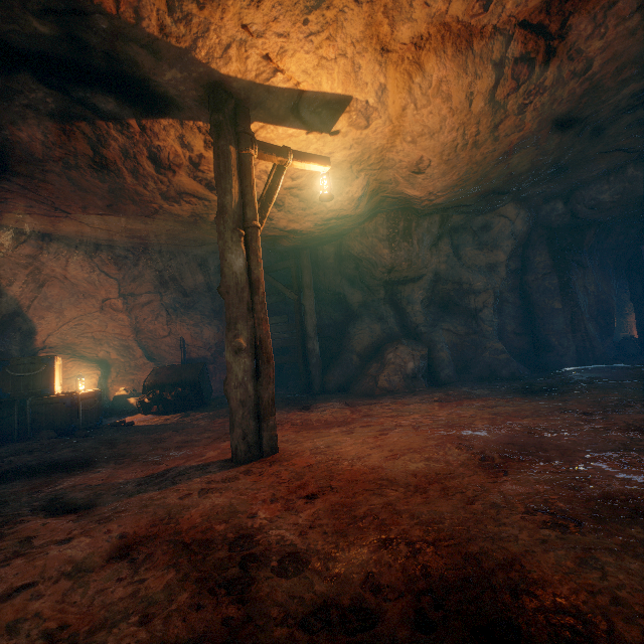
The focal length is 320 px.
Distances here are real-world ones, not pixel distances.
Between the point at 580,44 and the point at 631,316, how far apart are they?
16147mm

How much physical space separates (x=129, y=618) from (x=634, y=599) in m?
2.18

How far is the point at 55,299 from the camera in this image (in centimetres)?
1022

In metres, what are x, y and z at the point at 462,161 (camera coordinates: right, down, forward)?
(2.69, -3.07, 6.17)

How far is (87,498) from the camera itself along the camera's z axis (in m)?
3.11

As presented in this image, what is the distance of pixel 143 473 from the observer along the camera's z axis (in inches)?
149

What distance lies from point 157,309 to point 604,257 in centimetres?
1633

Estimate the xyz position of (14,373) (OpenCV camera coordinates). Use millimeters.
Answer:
(-6541, 1103, 6852)

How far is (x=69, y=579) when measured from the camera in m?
1.84

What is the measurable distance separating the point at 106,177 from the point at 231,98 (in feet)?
9.38

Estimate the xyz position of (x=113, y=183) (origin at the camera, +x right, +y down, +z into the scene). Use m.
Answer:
(-3.66, -2.43, 5.65)

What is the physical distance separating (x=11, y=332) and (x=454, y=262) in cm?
1363

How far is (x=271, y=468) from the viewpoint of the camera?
346 cm

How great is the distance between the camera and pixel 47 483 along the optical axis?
3.74m

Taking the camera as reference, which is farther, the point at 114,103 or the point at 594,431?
the point at 114,103

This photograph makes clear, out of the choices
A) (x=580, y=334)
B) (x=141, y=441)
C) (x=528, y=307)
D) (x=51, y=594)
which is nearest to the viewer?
(x=51, y=594)

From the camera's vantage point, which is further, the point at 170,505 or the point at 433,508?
the point at 170,505

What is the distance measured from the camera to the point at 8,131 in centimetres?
457

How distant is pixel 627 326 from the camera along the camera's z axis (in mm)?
15453

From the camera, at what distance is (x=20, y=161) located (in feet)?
16.6

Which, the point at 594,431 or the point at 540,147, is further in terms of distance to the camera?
the point at 540,147

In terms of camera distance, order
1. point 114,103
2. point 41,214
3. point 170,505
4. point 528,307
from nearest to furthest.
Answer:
point 170,505 → point 114,103 → point 41,214 → point 528,307

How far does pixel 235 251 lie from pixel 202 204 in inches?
130
